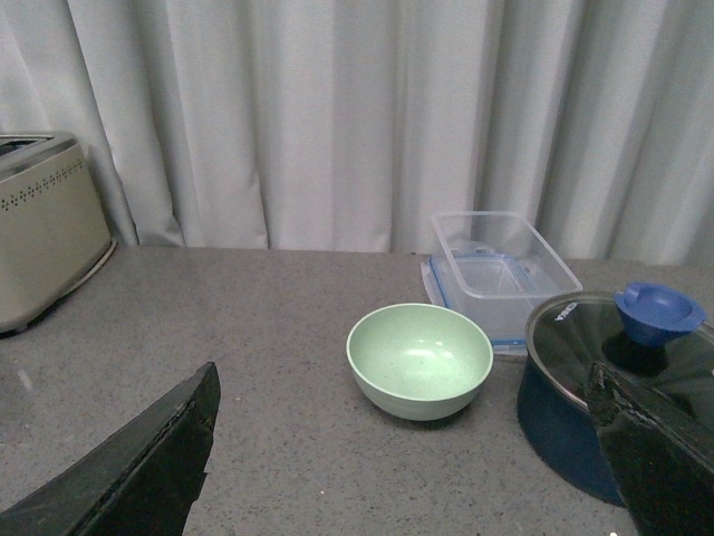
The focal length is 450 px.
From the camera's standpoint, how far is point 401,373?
0.46 metres

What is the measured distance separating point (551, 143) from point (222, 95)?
0.45 meters

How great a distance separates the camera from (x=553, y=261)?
532mm

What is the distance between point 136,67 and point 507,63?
0.48 meters

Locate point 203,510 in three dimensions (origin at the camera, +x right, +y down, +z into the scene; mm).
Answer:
(-119, 183, 340)

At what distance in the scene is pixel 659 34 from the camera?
1.713 feet

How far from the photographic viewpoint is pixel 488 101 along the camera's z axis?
58.7 centimetres

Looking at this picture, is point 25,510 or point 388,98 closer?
point 25,510

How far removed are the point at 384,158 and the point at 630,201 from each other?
37.9 cm

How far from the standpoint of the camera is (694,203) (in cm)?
61.3

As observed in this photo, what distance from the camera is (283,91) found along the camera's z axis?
0.58 metres

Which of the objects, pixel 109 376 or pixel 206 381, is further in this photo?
pixel 109 376

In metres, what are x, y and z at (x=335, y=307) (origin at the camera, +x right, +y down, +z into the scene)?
(-0.029, 0.044, 0.574)

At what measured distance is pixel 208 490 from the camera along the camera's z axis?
1.163 ft

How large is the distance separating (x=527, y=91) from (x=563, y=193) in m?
0.17

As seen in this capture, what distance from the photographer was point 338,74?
0.56m

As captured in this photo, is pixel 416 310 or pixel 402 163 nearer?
pixel 416 310
